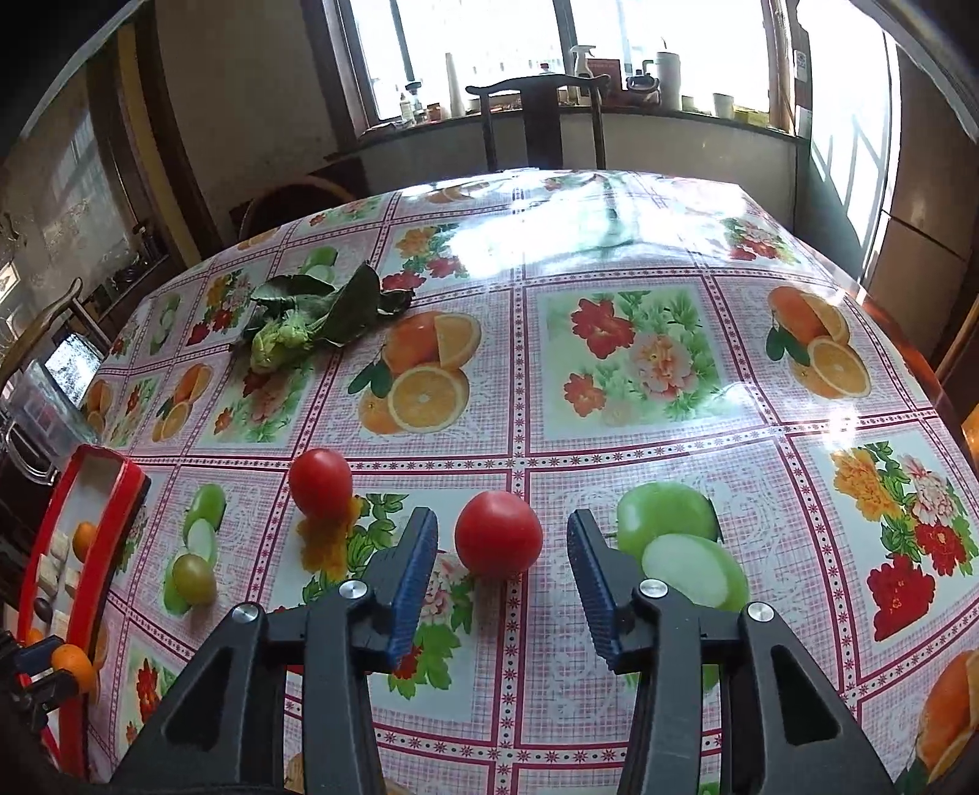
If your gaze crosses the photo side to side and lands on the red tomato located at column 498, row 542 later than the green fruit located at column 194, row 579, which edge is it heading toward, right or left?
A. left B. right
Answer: B
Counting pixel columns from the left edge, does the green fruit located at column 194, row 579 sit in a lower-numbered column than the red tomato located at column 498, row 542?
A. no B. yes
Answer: B
